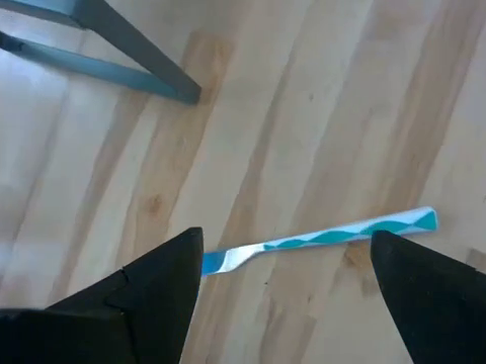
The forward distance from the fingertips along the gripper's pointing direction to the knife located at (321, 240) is 112 mm.
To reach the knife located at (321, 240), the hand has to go right.
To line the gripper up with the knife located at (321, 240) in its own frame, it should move 35 mm right and 63 mm down.
